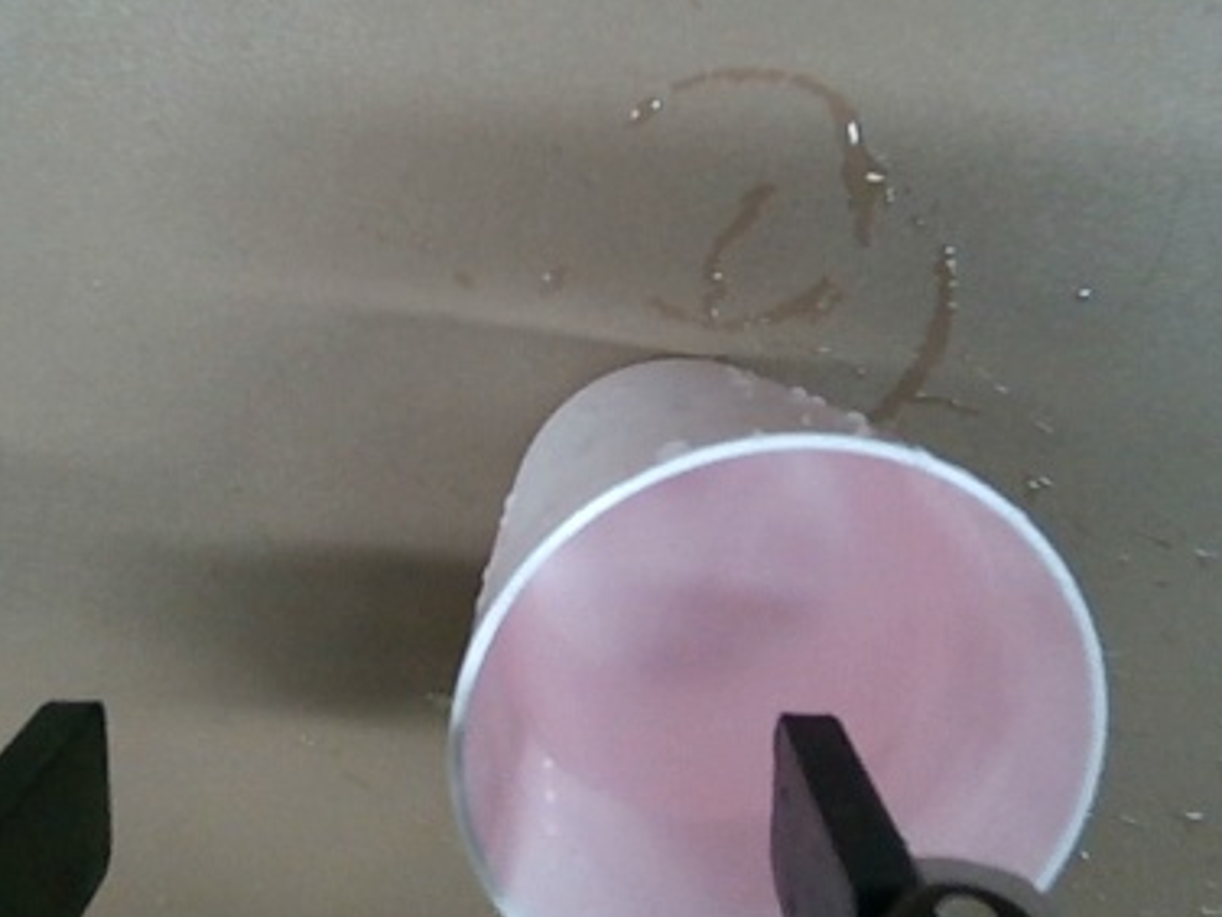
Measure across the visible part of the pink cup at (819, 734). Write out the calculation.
Physical span: about 7.6 cm
Opposite edges: (475, 624), (1085, 819)
Span in the image = sqrt((1085 - 475)^2 + (819 - 624)^2) = 640 px
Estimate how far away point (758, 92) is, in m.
0.213
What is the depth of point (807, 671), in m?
0.216
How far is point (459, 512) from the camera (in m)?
0.225
